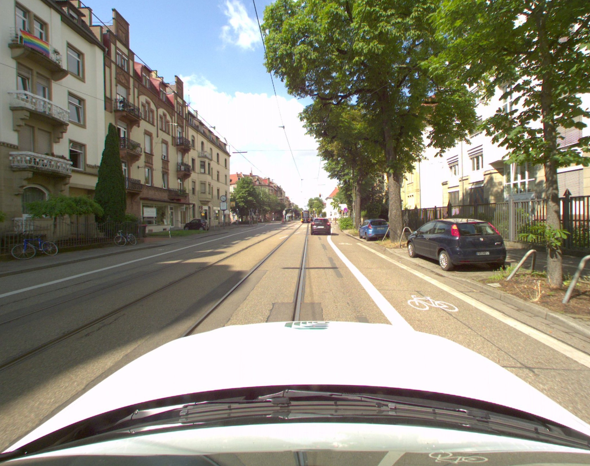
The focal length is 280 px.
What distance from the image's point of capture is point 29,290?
256 inches

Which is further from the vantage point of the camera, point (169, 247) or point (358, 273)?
point (169, 247)

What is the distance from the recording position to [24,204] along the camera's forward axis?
17.6 metres

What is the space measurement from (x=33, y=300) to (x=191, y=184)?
3733 cm

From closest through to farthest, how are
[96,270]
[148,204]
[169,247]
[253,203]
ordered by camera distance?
[96,270] < [169,247] < [148,204] < [253,203]

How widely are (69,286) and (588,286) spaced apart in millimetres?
10709

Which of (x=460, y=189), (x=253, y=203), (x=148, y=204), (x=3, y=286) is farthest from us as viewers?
(x=253, y=203)

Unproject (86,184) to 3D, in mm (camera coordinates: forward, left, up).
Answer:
(21564, 15998, 3733)

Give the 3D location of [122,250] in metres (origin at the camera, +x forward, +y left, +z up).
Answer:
(14.30, 8.69, -0.85)

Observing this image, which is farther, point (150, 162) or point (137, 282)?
point (150, 162)

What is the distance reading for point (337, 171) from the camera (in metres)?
33.3

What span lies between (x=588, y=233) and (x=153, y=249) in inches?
744

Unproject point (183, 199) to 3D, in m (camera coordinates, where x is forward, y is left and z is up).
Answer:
(36.27, 14.49, 4.39)

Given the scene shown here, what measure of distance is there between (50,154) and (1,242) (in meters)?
6.90

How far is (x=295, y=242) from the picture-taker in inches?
682

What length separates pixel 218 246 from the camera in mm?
15812

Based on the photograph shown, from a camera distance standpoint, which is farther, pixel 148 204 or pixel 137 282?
pixel 148 204

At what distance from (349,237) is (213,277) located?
627 inches

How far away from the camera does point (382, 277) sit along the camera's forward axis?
709 cm

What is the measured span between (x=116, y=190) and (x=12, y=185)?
536 centimetres

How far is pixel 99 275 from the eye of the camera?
8196 millimetres

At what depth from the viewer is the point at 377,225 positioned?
18.0 metres

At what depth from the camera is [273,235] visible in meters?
24.5
